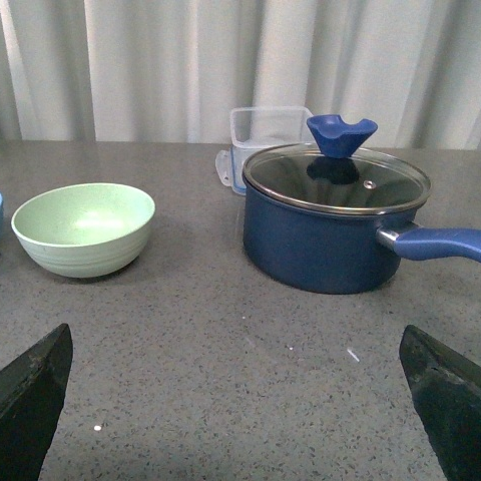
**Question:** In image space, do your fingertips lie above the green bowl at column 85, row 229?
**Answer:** No.

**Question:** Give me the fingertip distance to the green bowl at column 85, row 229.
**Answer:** 365 millimetres.

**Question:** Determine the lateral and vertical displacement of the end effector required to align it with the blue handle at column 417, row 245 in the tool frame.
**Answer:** Right by 155 millimetres and down by 77 millimetres.

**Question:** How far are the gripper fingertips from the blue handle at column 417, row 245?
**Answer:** 250 millimetres.

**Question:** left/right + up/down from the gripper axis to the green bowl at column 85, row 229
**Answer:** Left by 130 millimetres and down by 136 millimetres.

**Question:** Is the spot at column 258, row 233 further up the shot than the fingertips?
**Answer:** Yes.

